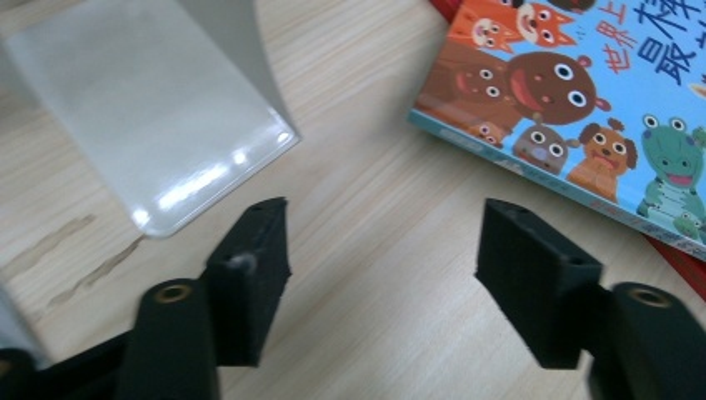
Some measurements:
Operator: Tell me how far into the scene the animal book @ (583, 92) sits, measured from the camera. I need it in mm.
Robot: 174 mm
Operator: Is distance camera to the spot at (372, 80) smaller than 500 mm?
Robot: Yes
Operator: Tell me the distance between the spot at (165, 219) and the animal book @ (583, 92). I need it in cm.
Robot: 20.8 cm
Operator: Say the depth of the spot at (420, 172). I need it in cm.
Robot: 18.8 cm
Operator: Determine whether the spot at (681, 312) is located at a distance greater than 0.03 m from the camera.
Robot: Yes
